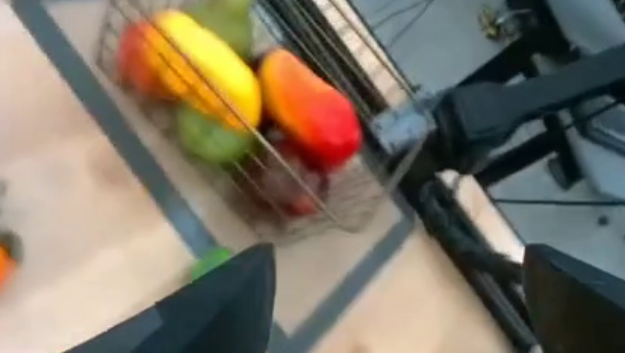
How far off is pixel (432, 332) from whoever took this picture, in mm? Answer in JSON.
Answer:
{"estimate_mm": 556}
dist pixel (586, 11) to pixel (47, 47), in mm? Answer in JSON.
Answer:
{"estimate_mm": 1236}
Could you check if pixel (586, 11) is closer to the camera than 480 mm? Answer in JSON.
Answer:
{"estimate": false}
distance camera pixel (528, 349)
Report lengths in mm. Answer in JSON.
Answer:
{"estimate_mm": 576}
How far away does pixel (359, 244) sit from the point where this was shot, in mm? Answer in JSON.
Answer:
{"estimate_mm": 553}
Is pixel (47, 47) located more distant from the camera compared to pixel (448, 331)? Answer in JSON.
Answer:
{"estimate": false}
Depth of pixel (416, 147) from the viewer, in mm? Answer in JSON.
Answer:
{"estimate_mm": 612}
